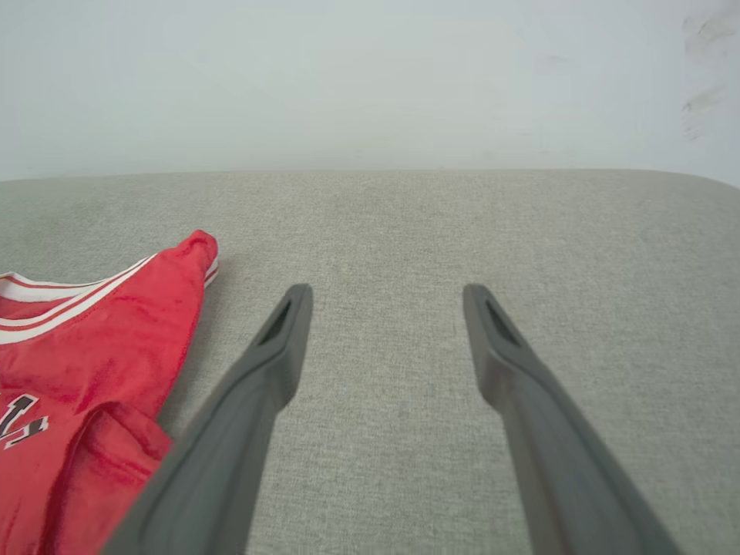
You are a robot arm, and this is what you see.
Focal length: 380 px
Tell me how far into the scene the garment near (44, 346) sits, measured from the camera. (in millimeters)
Its depth is about 223 mm.
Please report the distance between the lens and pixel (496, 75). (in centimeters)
48.5 cm, roughly.
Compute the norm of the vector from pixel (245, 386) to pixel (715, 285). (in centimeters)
~32.6 cm
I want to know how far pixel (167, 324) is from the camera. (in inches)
Maybe 9.2 in.
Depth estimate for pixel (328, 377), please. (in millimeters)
Roughly 220 mm from the viewpoint.
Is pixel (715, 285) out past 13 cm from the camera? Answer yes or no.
Yes
